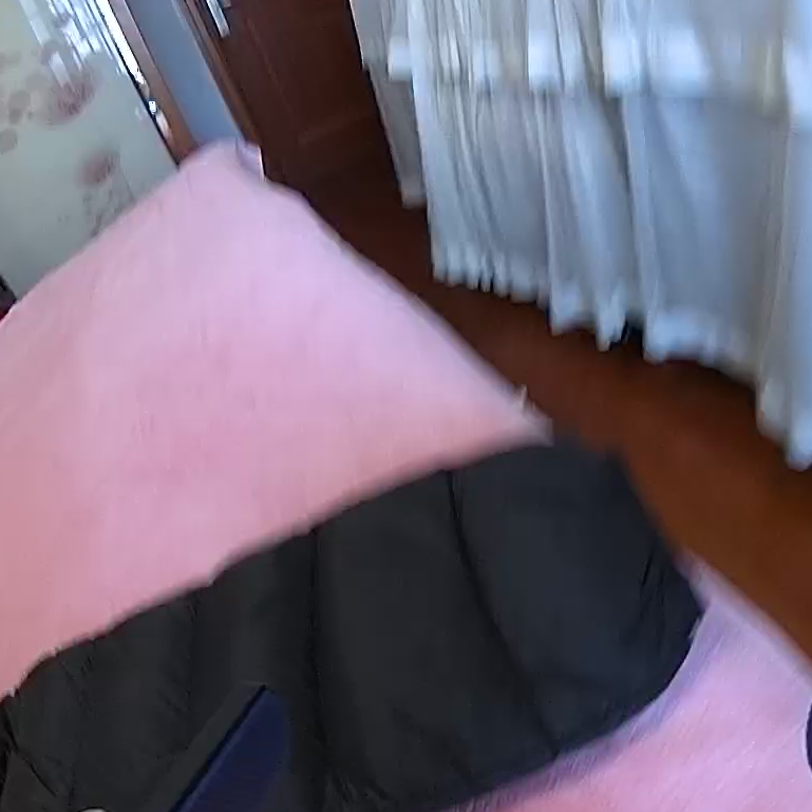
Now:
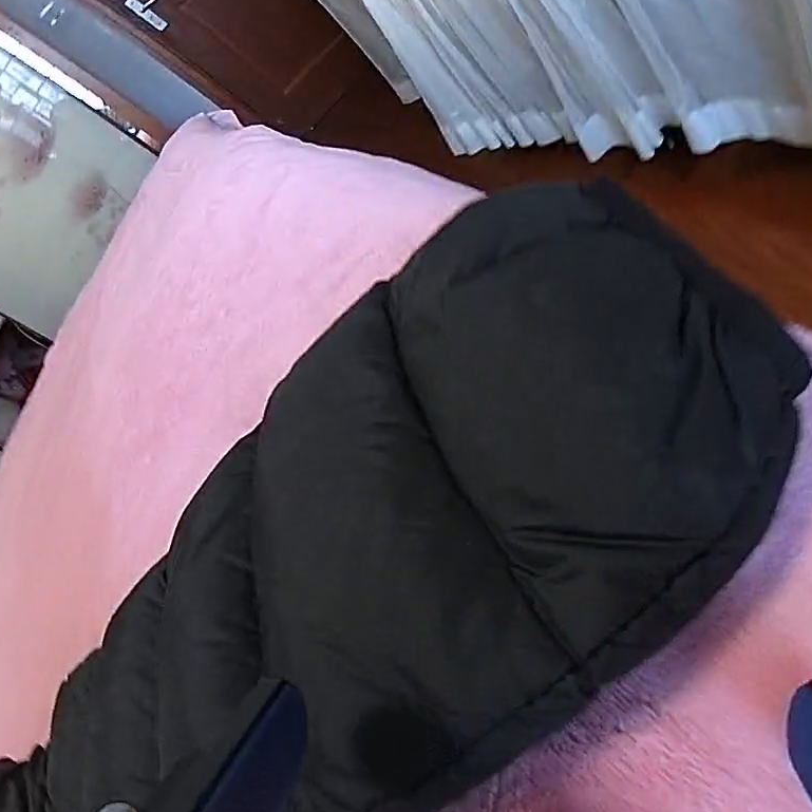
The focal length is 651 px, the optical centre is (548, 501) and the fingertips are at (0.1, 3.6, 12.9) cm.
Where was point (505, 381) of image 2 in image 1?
[536, 575]
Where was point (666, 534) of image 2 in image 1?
[613, 684]
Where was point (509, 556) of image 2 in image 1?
[522, 676]
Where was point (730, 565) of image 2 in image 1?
[638, 708]
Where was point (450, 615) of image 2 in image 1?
[485, 698]
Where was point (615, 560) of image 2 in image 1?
[583, 690]
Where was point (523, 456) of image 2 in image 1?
[540, 622]
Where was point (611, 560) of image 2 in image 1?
[581, 690]
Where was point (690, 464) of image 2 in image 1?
[635, 651]
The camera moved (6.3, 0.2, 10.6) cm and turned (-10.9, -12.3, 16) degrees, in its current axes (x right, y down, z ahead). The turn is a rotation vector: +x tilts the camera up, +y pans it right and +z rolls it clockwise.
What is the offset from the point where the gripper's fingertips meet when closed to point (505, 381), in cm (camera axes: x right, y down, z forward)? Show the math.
Same point in image 1: (536, 575)
Lens distortion: small
With the camera's turn undone = (536, 575) rotated by (10.9, 12.3, -16) degrees = (680, 433)
Parallax in x = 680 - 505 = 175 px
Pixels from centre = 680 - 548 = 132 px
Depth = (focal length * move right - pixels from centre * move ahead) / parallax = (651 * 6.3 - 132 * 10.6) / 175 = (4101.3 - 1399.2) / 175 = 2702.1 / 175 = 15.4 cm
Right of the camera = (x - centre x) * depth / focal length = (505 - 548) * 15.4 / 651 = -1.0 cm
Down from the camera = (y - centre y) * depth / focal length = (381 - 501) * 15.4 / 651 = -2.8 cm
Offset = (right, down, depth) - fingertips = (-1.0, -2.8, 15.4) - (0.1, 3.6, 12.9) = (-1.1, -6.4, 2.5) cm
Would closing now pinch that exact spot? no
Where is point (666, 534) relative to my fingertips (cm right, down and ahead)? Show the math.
Same point in image 1: (613, 684)
Lens distortion: small
With the camera's turn undone = (613, 684) rotated by (10.9, 12.3, -16) degrees = (786, 518)
Parallax in x = 786 - 666 = 120 px
Pixels from centre = 786 - 548 = 238 px
Depth = (focal length * move right - pixels from centre * move ahead) / parallax = (651 * 6.3 - 238 * 10.6) / 120 = (4101.3 - 2522.8) / 120 = 1578.5 / 120 = 13.2 cm
Right of the camera = (x - centre x) * depth / focal length = (666 - 548) * 13.2 / 651 = 2.4 cm
Down from the camera = (y - centre y) * depth / focal length = (534 - 501) * 13.2 / 651 = 0.7 cm
Offset = (right, down, depth) - fingertips = (2.4, 0.7, 13.2) - (0.1, 3.6, 12.9) = (2.3, -2.9, 0.3) cm
Would closing now pinch that exact spot? no
